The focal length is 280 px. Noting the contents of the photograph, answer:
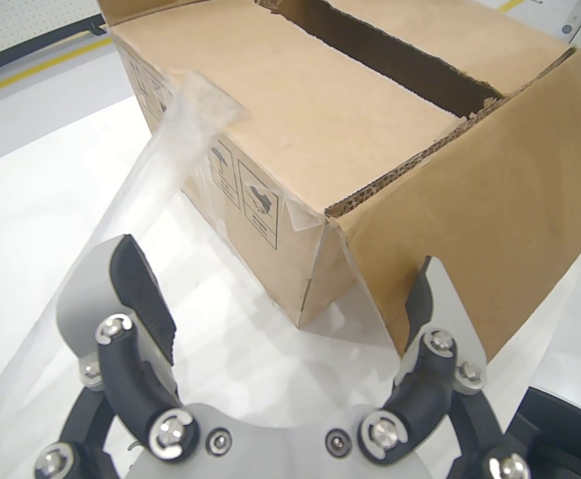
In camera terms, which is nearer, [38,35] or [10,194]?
[10,194]

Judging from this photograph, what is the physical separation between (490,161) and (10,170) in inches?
19.69

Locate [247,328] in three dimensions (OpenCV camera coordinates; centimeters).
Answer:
(-3.8, 7.9, 24.7)

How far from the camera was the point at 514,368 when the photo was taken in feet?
0.766

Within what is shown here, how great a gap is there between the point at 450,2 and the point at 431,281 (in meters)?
0.309

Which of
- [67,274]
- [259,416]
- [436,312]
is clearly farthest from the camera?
[67,274]

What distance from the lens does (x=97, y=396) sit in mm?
73

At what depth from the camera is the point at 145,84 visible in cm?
20.7

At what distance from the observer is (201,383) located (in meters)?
0.221

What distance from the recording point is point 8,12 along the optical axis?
140.2cm

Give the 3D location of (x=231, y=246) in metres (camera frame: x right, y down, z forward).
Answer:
(-0.057, 0.007, 0.273)

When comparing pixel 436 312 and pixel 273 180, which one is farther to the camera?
pixel 273 180

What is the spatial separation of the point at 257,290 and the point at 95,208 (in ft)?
0.696

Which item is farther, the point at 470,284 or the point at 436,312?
the point at 470,284

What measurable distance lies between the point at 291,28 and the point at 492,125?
0.525 ft

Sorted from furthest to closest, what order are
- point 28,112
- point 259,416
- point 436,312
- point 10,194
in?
point 28,112
point 10,194
point 259,416
point 436,312

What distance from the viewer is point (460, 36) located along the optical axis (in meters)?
0.230

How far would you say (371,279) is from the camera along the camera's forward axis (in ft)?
0.410

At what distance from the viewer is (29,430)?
0.193 meters

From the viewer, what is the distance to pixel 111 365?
6.6cm

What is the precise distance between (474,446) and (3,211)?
17.71 inches

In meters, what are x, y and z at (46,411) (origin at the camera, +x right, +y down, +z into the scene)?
(-0.193, 0.137, 0.201)

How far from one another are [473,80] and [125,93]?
1810 millimetres
